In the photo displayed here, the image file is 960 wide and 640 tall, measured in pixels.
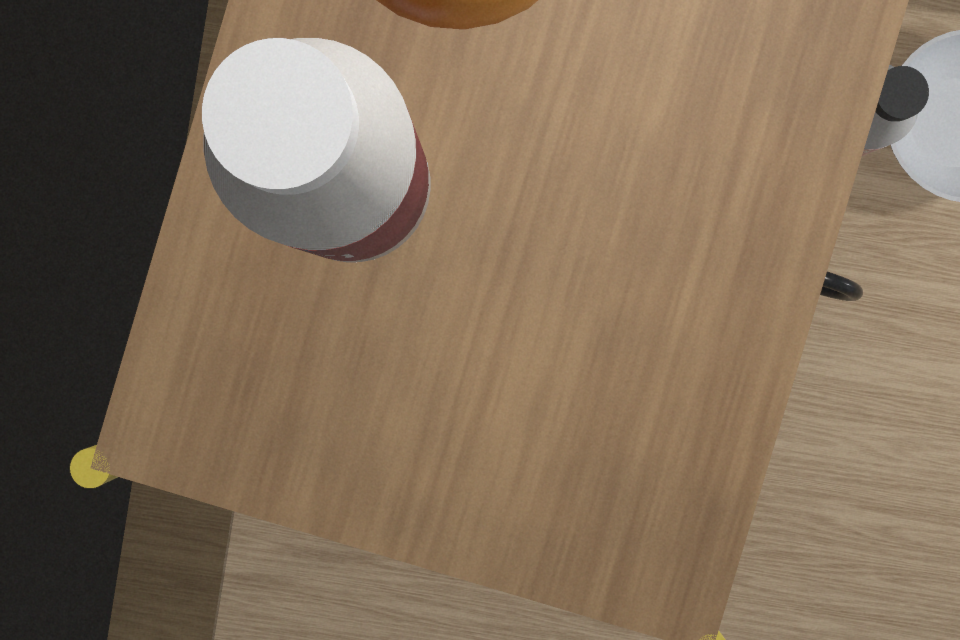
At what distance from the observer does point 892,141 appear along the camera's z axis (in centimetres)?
78.1

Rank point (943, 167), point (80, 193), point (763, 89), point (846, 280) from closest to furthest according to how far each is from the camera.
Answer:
point (763, 89), point (846, 280), point (943, 167), point (80, 193)

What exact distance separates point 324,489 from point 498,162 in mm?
116

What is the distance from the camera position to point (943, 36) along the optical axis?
2.803 ft

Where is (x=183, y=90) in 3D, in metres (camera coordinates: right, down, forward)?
(-0.400, -0.310, 1.751)

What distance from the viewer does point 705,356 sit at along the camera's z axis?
406 millimetres

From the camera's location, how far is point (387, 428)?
407 millimetres

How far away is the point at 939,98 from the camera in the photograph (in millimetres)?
887

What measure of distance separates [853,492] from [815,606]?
0.083 m

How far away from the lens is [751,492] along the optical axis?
40.7 centimetres

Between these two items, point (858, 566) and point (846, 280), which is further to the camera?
point (858, 566)

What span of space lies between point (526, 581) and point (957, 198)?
563 mm

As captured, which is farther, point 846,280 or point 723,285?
point 846,280

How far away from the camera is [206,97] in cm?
25.7

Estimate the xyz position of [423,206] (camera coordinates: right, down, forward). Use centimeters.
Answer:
(-1.7, -3.4, 38.8)

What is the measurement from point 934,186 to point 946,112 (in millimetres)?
58

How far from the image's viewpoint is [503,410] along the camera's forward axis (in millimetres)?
407
